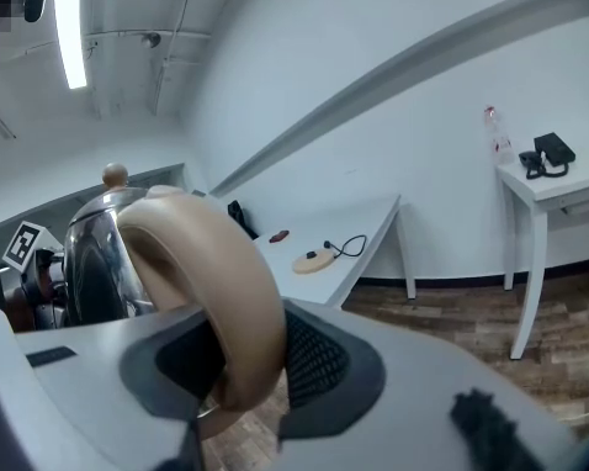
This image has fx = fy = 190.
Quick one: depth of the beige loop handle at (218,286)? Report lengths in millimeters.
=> Maybe 73 mm.
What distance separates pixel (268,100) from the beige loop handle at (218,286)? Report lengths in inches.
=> Close to 64.7 in.
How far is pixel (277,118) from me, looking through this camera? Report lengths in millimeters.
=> It's about 1300 mm away.
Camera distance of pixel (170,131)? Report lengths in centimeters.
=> It's about 228.2 cm away.
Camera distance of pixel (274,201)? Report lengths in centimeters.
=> Its depth is about 199.4 cm.
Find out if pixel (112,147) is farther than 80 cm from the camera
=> Yep
